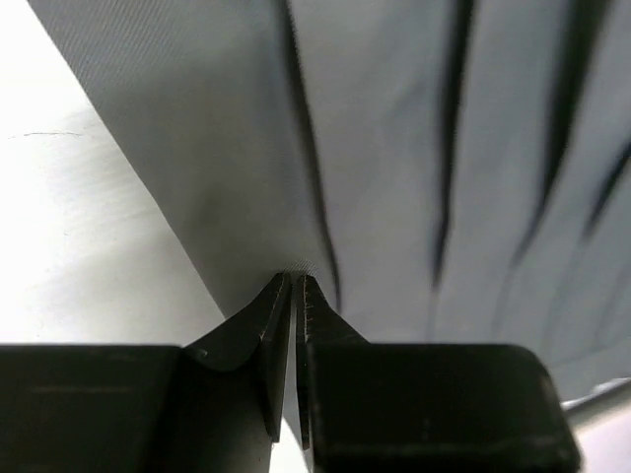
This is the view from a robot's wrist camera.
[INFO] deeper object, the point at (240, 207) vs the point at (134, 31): point at (240, 207)
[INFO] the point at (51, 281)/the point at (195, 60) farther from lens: point at (51, 281)
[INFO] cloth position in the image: (444, 148)
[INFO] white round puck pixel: White round puck not found
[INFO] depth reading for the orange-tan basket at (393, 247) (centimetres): Not in frame
